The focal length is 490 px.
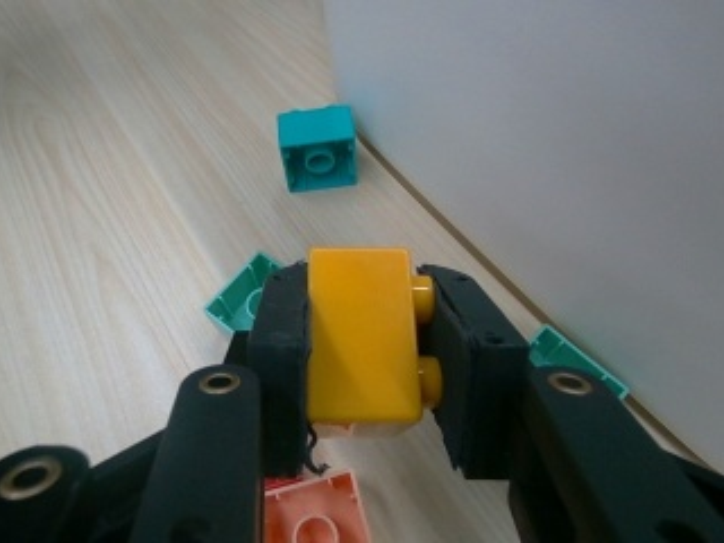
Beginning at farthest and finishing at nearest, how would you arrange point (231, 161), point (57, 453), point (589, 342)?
point (231, 161) → point (589, 342) → point (57, 453)

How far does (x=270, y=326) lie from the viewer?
78mm

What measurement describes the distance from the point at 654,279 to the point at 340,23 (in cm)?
14.0

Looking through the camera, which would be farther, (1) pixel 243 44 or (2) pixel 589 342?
(1) pixel 243 44

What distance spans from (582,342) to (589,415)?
0.392ft

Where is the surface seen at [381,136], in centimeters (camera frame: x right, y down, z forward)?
(0.8, -5.8, 21.1)

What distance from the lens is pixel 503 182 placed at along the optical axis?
0.517ft

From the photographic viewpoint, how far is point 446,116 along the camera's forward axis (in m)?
0.163

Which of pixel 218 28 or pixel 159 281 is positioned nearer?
pixel 159 281

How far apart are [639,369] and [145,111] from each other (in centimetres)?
25.0

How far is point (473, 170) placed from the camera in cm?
16.7

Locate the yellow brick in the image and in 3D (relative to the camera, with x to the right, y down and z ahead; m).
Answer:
[363, 338], at (0.000, 0.012, 0.092)

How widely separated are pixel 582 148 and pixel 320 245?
0.116m

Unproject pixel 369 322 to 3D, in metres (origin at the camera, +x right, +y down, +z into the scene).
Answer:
(0.001, 0.010, 0.093)

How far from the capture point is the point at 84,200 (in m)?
0.225

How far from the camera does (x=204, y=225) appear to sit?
0.218 metres

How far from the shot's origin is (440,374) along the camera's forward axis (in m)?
0.090

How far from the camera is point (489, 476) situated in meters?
0.081
